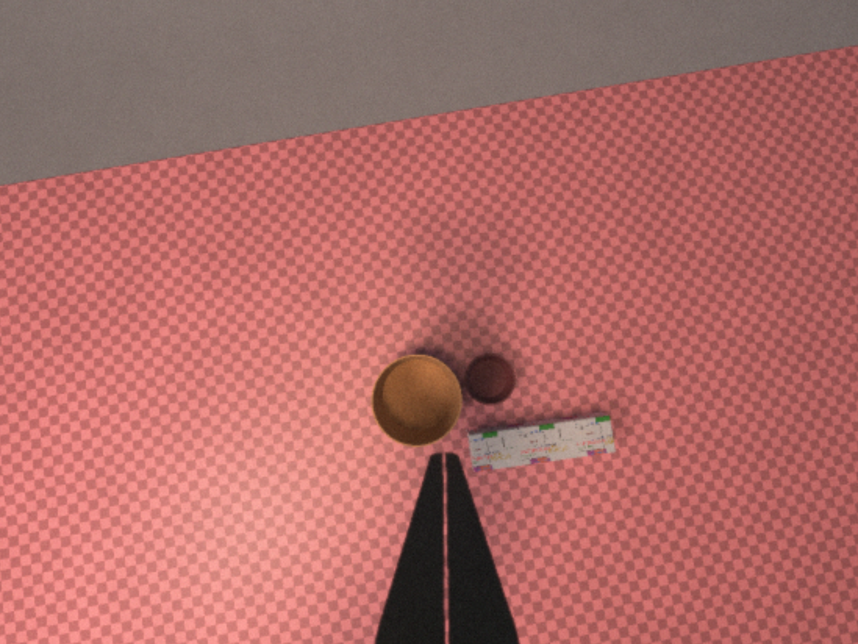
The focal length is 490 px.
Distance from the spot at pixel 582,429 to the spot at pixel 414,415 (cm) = 16.0
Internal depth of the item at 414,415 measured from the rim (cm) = 6.0
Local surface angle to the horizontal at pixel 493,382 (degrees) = 0
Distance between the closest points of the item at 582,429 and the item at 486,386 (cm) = 2.3
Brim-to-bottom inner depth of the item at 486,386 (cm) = 1.3
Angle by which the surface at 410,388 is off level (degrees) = 0
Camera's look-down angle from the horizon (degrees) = 86
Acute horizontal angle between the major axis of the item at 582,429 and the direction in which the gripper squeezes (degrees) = 7
